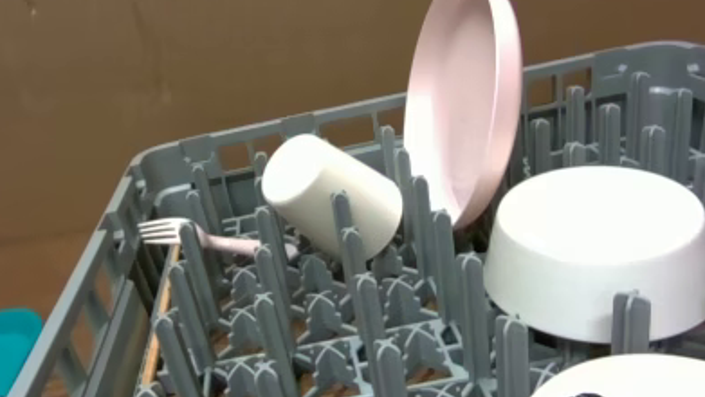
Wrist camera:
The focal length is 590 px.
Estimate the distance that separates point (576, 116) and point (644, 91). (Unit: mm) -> Around 64 mm, point to point.
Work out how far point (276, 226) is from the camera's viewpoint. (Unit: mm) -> The camera is 427 mm from point (276, 226).
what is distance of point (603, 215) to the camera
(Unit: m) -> Roughly 0.314 m from the viewpoint.
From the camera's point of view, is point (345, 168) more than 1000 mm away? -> No
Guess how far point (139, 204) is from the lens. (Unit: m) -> I'd estimate 0.466 m.
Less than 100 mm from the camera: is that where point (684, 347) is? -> No
